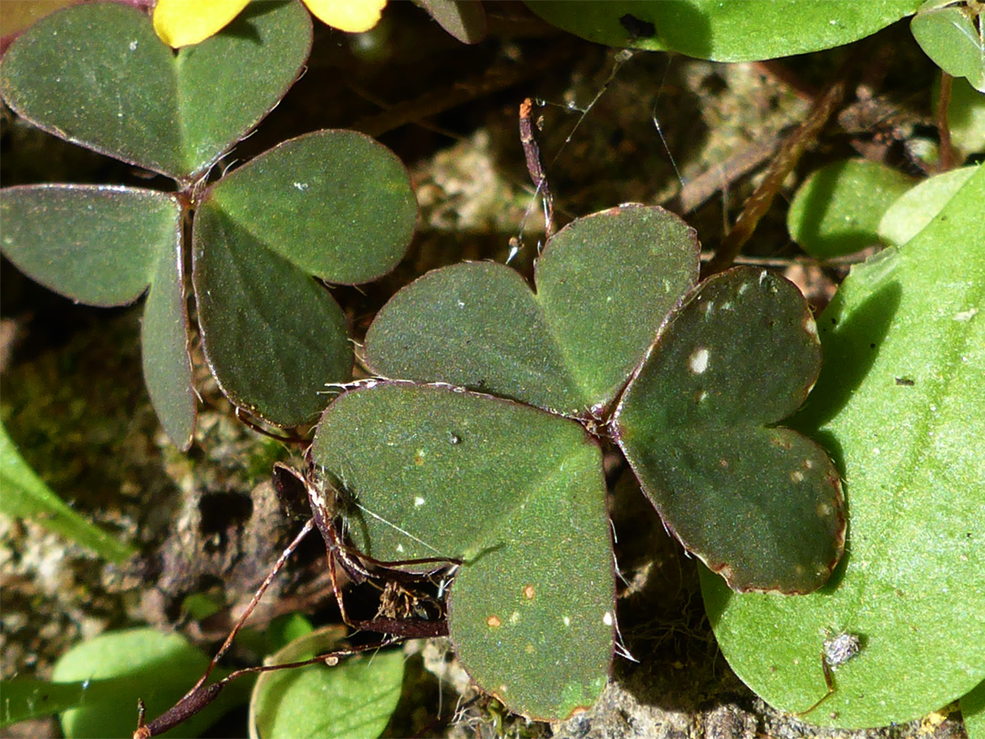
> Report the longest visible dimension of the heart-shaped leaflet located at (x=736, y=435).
1.0 centimetres.
